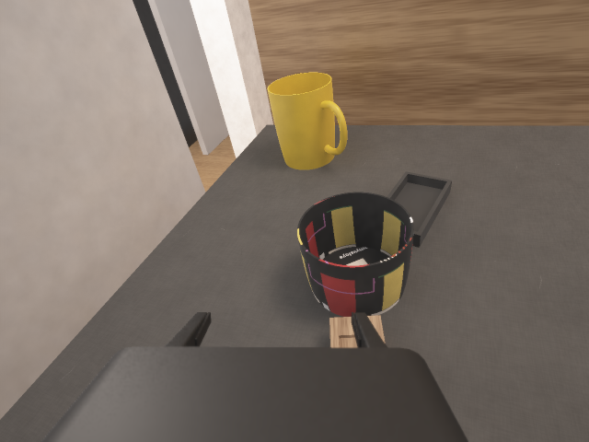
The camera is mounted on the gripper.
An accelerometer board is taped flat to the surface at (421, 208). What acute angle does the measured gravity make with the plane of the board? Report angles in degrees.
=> 90 degrees
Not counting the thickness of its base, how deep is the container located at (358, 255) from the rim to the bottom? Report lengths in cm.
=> 7.0 cm
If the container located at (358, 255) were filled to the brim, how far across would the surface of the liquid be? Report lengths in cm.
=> 9.8 cm
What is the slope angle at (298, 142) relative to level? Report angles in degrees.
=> 87 degrees
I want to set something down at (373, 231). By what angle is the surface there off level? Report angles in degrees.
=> 86 degrees
